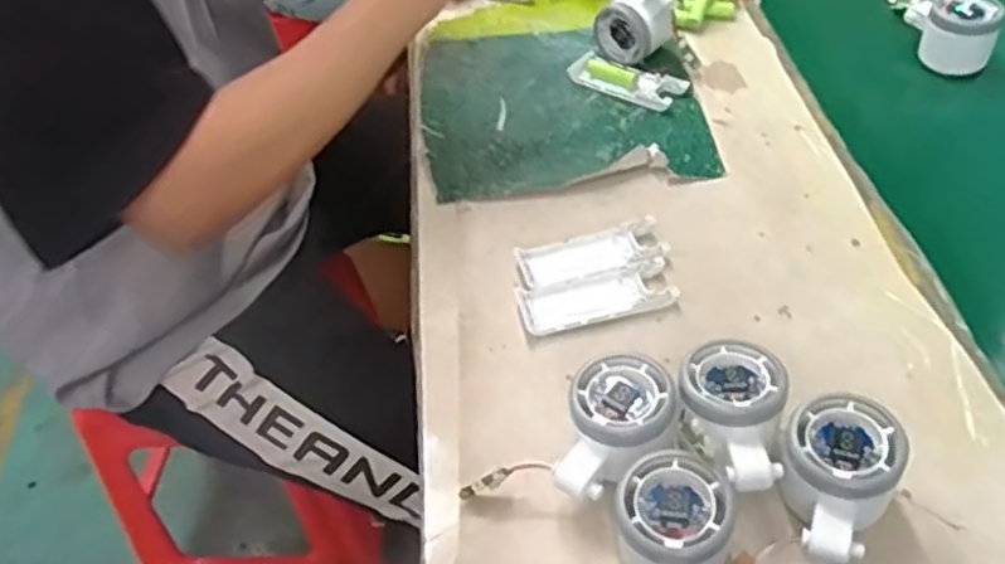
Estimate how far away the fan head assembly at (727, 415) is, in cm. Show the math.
Edge pixels: (738, 340), (739, 492)
Real span ≈ 8.5 cm
Span in pixels = √((739 - 738)² + (492 - 340)²) = 152 px
Focal length ≈ 840 px
Depth = focal length · real span / span in pixels = 840 · 8.5 / 152 = 47.0 cm
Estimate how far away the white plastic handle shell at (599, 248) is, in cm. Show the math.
Edge pixels: (520, 281), (666, 246)
Real span ≈ 10.7 cm
Span in pixels = √((666 - 520)² + (281 - 246)²) = 150 px
Depth = focal length · real span / span in pixels = 840 · 10.7 / 150 = 59.9 cm
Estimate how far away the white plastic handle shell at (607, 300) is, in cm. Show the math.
Edge pixels: (519, 314), (678, 289)
Real span ≈ 10.9 cm
Span in pixels = √((678 - 519)² + (314 - 289)²) = 161 px
Depth = focal length · real span / span in pixels = 840 · 10.9 / 161 = 56.9 cm
